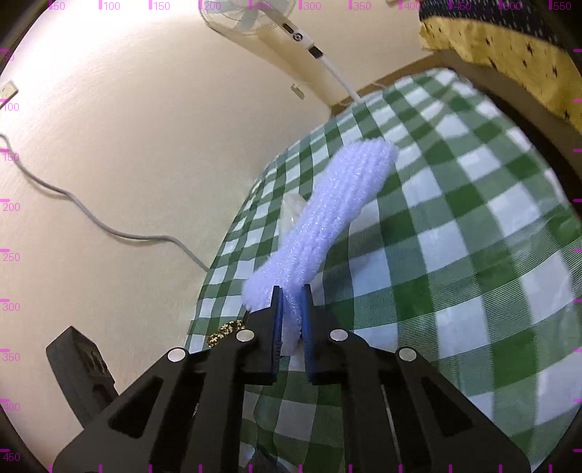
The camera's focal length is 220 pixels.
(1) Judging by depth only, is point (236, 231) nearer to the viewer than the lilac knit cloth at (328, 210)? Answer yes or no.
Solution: no
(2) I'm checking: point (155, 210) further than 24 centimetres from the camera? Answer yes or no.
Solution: yes
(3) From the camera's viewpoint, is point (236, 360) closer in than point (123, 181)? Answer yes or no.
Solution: yes
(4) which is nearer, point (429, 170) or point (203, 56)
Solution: point (429, 170)
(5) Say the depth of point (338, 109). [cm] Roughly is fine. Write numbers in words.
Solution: one hundred eighteen centimetres
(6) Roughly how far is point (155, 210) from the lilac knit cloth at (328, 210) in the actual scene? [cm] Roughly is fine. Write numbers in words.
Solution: thirty-four centimetres
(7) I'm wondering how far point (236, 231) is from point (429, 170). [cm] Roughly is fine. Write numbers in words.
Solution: thirty-two centimetres
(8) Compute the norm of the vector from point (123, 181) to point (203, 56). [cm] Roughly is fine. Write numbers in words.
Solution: fifty-nine centimetres
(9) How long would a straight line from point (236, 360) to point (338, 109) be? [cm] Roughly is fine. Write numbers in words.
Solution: one hundred forty-two centimetres
